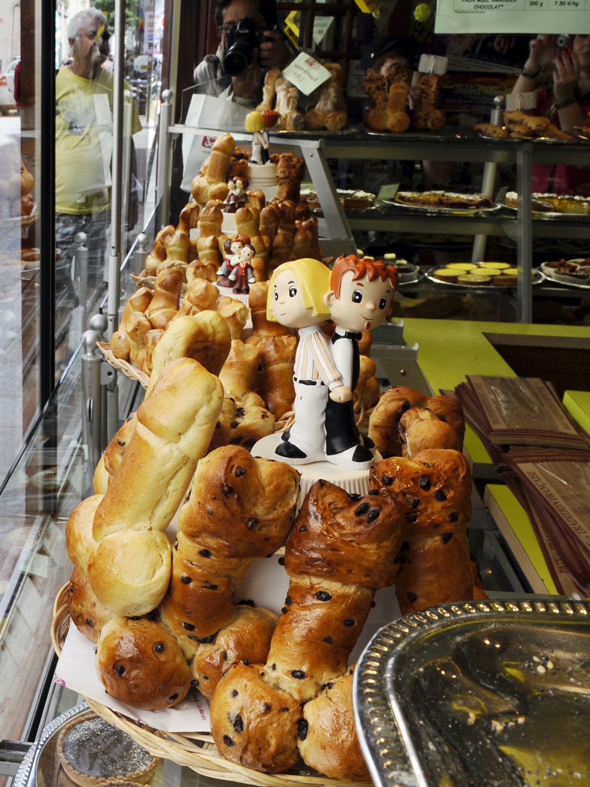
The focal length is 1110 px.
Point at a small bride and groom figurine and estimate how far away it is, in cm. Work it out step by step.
Pixel: (331, 356)
Endpoints: (320, 460), (339, 257)
Size in pixels = √((339 − 320)² + (460 − 257)²) = 204 px
Real size ≈ 16.2 cm
Depth = focal length × real size ÷ size in pixels = 1110 × 16.2 ÷ 204 = 88.1 cm
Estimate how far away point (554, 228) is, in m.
2.347
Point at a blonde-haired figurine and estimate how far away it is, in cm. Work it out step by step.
Pixel: (309, 356)
Endpoints: (300, 260), (312, 460)
Size in pixels = √((312 − 300)² + (460 − 260)²) = 200 px
Real size ≈ 16.0 cm
Depth = focal length × real size ÷ size in pixels = 1110 × 16.0 ÷ 200 = 88.8 cm
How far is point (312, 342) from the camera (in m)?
0.887
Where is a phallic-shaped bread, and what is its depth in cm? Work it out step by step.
Pixel: (226, 535)
Endpoints: (178, 634), (261, 460)
Size in pixels = √((261 − 178)² + (634 − 460)²) = 193 px
Real size ≈ 13.9 cm
Depth = focal length × real size ÷ size in pixels = 1110 × 13.9 ÷ 193 = 79.9 cm
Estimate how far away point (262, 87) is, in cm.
254.3
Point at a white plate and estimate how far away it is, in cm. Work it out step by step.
Pixel: (482, 286)
Endpoints: (430, 280), (544, 280)
Size in pixels = 544 − 430 = 114 px
Real size ≈ 24.2 cm
Depth = focal length × real size ÷ size in pixels = 1110 × 24.2 ÷ 114 = 235.6 cm
